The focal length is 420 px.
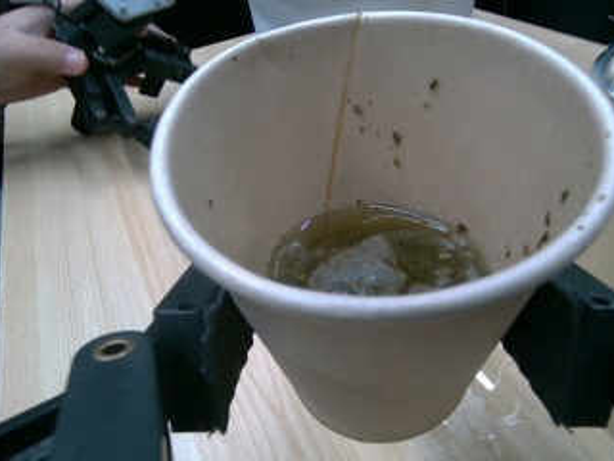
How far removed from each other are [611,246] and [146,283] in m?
0.243

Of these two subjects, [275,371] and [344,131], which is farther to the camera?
[275,371]

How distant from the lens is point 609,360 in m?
0.066

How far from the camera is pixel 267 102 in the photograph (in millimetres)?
88

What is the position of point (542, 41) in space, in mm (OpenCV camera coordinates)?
(270, -217, 456)

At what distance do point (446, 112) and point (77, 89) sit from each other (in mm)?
346

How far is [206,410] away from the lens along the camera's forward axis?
2.91 inches

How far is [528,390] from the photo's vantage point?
0.595ft

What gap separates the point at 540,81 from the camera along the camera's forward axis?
7.0cm

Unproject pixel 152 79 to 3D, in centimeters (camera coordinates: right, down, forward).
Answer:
(-14.4, -14.1, 40.2)

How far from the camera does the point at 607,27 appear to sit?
1.379m

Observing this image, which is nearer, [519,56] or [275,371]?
[519,56]

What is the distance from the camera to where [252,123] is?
0.087 meters

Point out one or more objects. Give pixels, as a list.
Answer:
- paper cup (384,221)

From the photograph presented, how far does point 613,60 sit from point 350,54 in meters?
0.110

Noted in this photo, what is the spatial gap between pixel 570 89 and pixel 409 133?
38 millimetres

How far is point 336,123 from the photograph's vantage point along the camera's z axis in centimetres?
9.9

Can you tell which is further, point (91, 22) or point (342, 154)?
point (91, 22)
